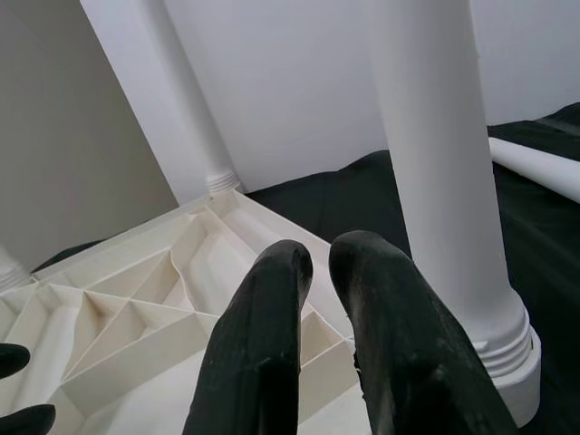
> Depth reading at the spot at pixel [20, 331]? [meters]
0.352m
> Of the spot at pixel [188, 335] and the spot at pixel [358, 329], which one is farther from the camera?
the spot at pixel [188, 335]
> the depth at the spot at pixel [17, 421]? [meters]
0.195m
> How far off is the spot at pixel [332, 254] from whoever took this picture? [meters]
0.097m
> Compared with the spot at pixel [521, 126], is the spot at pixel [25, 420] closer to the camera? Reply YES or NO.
YES
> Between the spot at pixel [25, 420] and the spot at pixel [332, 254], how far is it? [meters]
0.209m
